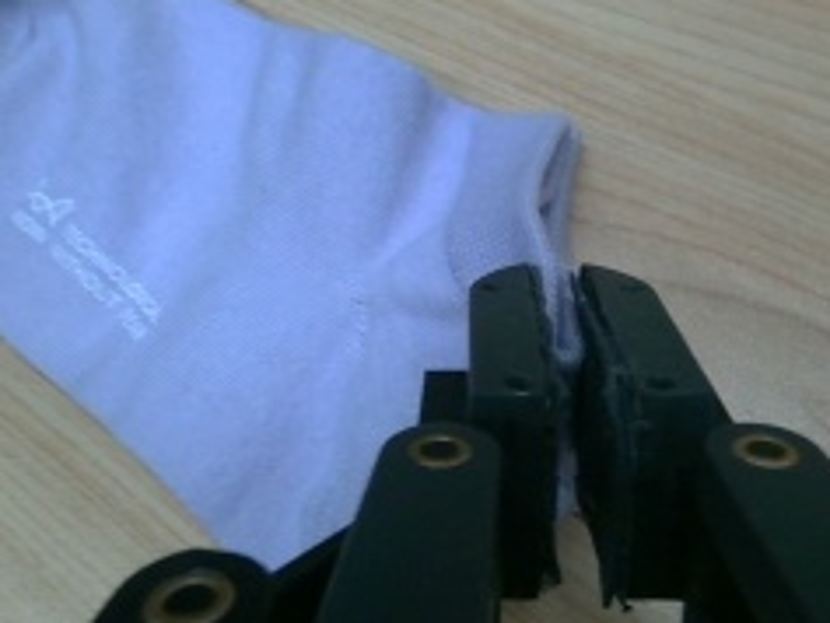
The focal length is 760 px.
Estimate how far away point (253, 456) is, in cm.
10.0
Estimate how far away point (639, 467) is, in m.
0.07
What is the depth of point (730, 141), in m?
0.14
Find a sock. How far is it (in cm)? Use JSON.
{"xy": [194, 190], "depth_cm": 13.4}
